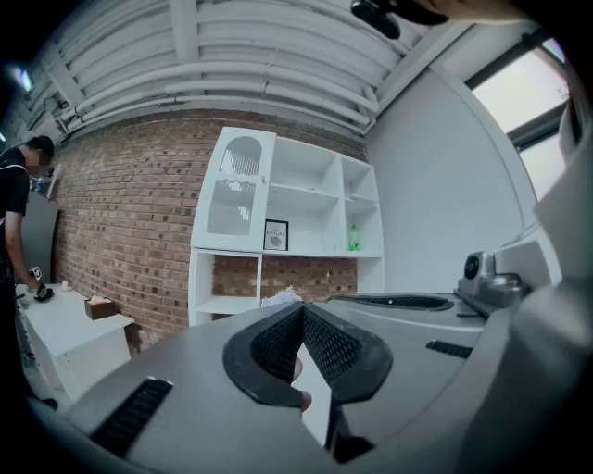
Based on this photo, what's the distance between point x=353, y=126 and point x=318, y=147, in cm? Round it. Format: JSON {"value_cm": 79}
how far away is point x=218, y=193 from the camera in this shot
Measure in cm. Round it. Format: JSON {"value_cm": 54}
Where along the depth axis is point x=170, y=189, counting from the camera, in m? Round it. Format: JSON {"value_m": 0.74}
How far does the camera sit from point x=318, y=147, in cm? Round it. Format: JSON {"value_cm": 76}
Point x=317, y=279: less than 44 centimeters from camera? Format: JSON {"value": false}
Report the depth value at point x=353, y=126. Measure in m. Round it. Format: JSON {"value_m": 1.13}
